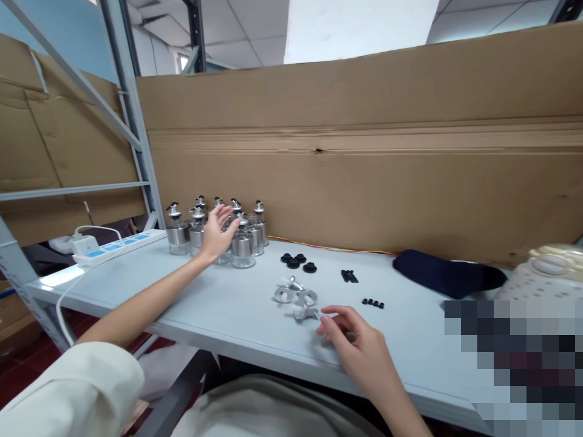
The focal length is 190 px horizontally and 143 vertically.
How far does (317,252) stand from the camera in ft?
1.834

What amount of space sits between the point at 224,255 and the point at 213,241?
0.192 m

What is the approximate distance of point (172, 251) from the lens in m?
0.503

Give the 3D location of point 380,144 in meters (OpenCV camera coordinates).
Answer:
(0.206, -0.230, 0.484)

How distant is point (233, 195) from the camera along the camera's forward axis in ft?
2.085

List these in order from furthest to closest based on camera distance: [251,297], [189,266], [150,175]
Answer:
[150,175] > [251,297] > [189,266]

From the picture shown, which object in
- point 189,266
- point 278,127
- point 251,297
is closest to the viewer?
point 189,266

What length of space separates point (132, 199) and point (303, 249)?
61.4 centimetres

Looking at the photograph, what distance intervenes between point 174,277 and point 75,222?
43.5 cm

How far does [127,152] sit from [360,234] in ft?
2.579

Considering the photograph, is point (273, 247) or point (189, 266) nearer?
point (189, 266)

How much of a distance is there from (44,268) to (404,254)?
230.4cm

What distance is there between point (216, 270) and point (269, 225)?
0.255m

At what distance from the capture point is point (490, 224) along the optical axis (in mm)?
523

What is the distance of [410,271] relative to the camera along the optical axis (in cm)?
48.1

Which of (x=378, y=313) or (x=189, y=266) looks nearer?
(x=189, y=266)

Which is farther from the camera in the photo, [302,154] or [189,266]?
[302,154]

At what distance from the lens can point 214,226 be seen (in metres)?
0.345

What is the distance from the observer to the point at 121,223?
3.458 ft

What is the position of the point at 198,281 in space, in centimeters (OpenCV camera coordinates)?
(-20.5, 18.3, 39.4)

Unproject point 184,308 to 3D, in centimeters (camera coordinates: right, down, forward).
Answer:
(-19.2, 21.3, 32.0)

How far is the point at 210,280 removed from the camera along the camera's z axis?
401mm

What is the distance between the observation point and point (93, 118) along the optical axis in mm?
426
